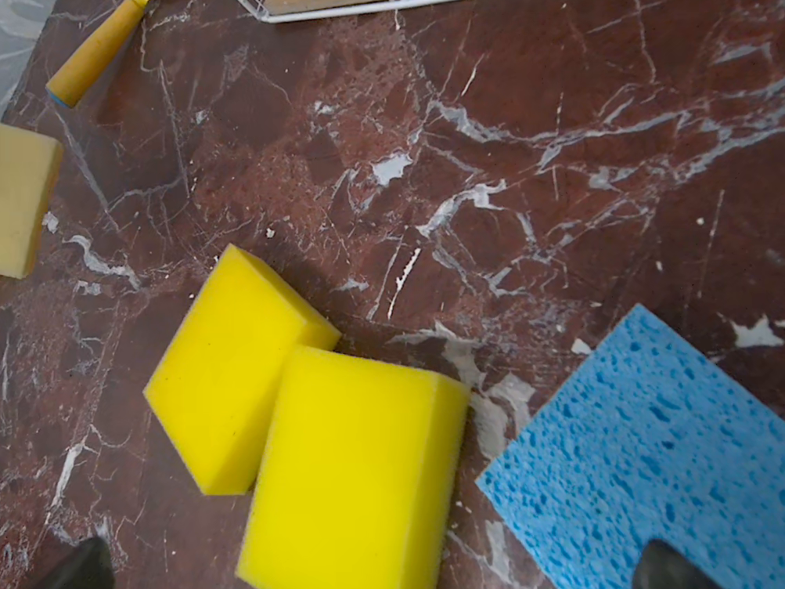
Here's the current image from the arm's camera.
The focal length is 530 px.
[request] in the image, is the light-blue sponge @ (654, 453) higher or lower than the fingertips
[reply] In the image, the light-blue sponge @ (654, 453) appears higher than the fingertips.
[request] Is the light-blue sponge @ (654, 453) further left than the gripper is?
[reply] no
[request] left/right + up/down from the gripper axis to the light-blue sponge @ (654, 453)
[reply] Move the gripper 8 cm to the right and 3 cm down.
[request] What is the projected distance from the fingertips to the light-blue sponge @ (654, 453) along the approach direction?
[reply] 5 cm more.
